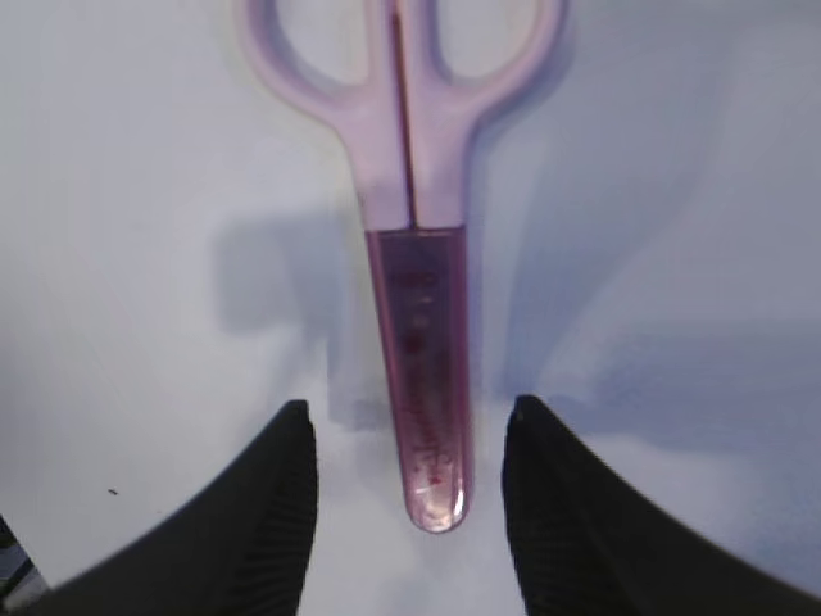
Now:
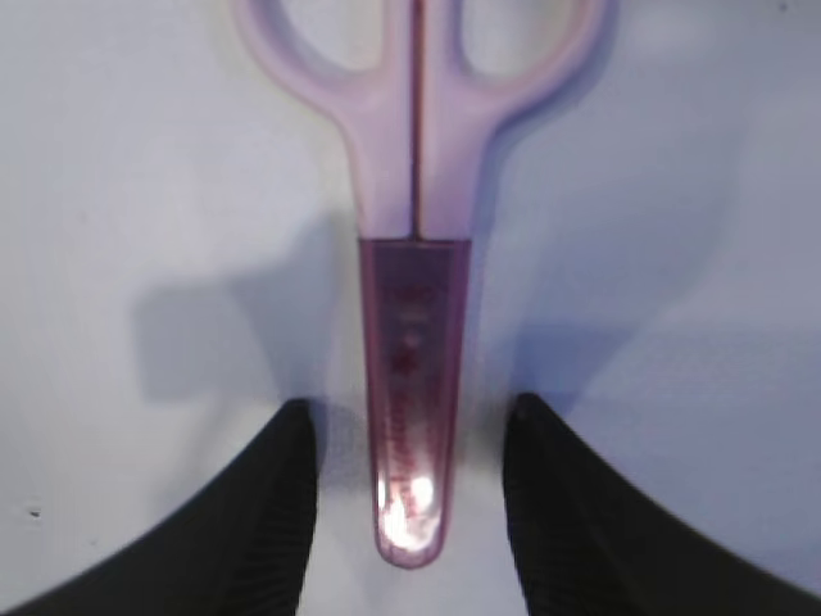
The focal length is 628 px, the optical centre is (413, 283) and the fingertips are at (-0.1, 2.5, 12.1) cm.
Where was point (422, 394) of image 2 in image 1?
[434, 370]
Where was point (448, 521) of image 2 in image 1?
[470, 489]
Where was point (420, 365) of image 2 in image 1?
[428, 344]
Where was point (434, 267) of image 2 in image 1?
[433, 253]
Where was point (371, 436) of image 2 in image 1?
[393, 409]
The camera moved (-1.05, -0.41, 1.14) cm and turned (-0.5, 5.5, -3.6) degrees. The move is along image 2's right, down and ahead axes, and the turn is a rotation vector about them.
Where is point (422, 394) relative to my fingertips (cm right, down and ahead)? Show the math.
Match in image 1: (434, 370)
Lens distortion: small
Corrected for the turn = (434, 370) rotated by (0.5, -5.5, 3.6) degrees = (368, 364)
Parallax in x = 368 - 422 = -54 px
Pixels from centre = 368 - 413 = -45 px
Depth = (focal length × move right - pixels from centre × move ahead) / parallax = (628 × (-1.05) - (-45) × 1.14) / (-54) = (-659.4 - (-51.3)) / (-54) = -608.1 / (-54) = 11.3 cm
Right of the camera = (x - centre x) × depth / focal length = (422 - 413) × 11.3 / 628 = 0.2 cm
Down from the camera = (y - centre y) × depth / focal length = (394 - 283) × 11.3 / 628 = 2.0 cm
Offset = (right, down, depth) - fingertips = (0.2, 2.0, 11.3) - (-0.1, 2.5, 12.1) = (0.3, -0.5, -0.8) cm
Is that point where the fingertips would close? yes
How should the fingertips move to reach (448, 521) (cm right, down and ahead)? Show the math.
Match in image 1: (470, 489)
Lens distortion: small
Corrected for the turn = (470, 489) rotated by (0.5, -5.5, 3.6) degrees = (397, 484)
Parallax in x = 397 - 448 = -51 px
Pixels from centre = 397 - 413 = -16 px
Depth = (focal length × move right - pixels from centre × move ahead) / parallax = (628 × (-1.05) - (-16) × 1.14) / (-51) = (-659.4 - (-18.24)) / (-51) = -641.16 / (-51) = 12.6 cm
Right of the camera = (x - centre x) × depth / focal length = (448 - 413) × 12.6 / 628 = 0.7 cm
Down from the camera = (y - centre y) × depth / focal length = (521 - 283) × 12.6 / 628 = 4.8 cm
Offset = (right, down, depth) - fingertips = (0.7, 4.8, 12.6) - (-0.1, 2.5, 12.1) = (0.8, 2.3, 0.5) cm
Is that point where the fingertips would close? no
